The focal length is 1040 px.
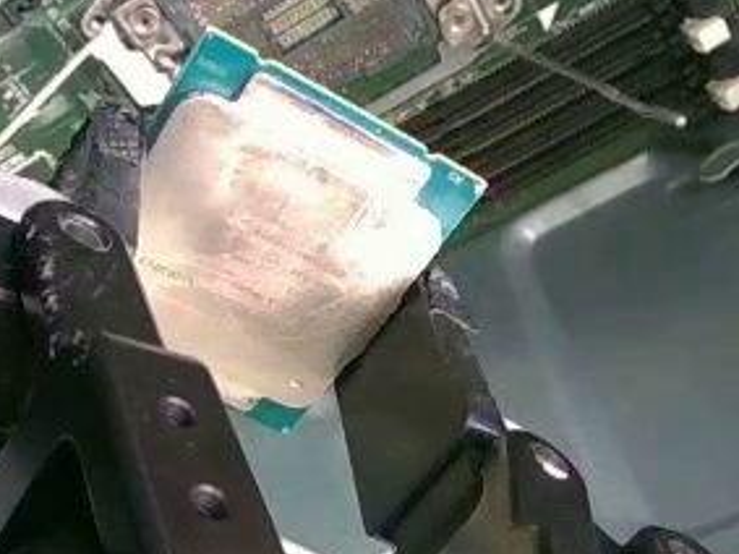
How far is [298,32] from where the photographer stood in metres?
0.283

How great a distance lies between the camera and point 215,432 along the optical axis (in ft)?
0.284

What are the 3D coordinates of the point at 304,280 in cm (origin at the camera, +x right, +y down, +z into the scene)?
(-0.9, 0.1, 14.7)

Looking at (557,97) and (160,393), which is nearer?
(160,393)

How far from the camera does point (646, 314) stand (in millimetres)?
280

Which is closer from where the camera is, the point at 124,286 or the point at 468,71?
the point at 124,286

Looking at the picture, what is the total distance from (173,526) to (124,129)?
7.7cm

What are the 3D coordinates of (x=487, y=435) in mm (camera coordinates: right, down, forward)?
(14, 19, 129)

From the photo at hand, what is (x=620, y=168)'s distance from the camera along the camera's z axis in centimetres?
32.3

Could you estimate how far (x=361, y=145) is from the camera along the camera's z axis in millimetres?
139

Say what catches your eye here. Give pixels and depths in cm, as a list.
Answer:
- cpu (293, 249): 14.4 cm

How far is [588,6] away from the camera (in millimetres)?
294

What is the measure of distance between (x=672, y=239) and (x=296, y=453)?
0.118 metres

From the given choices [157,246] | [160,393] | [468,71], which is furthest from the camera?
[468,71]

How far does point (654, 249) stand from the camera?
296mm

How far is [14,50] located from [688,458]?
0.199 metres

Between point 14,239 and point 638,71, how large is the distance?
0.229 m

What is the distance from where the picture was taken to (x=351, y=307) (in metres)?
0.150
